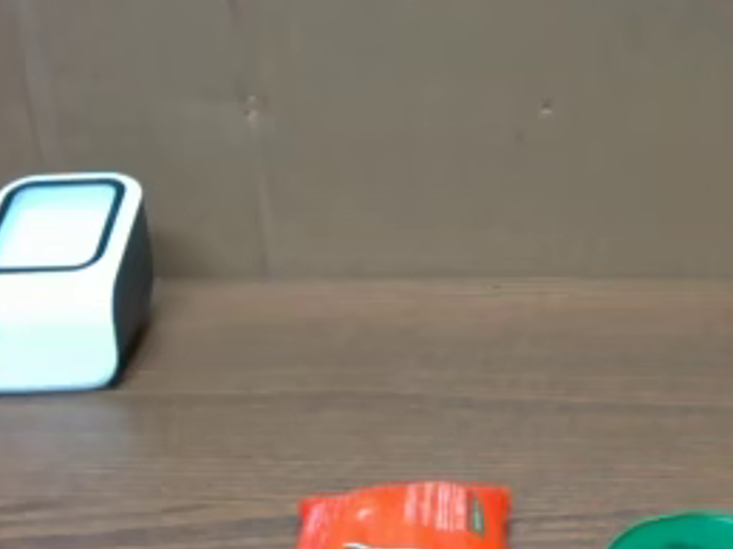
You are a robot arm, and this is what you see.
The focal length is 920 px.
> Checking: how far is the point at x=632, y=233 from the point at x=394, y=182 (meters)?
That's roughly 0.163 m.
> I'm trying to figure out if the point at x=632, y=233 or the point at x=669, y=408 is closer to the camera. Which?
The point at x=669, y=408, it seems.
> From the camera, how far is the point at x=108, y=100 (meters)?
0.633 m.
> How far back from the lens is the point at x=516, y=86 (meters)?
Close to 0.580 m.
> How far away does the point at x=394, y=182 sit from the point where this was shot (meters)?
0.621 m or so.
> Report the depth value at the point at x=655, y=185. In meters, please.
I'd estimate 0.589 m.
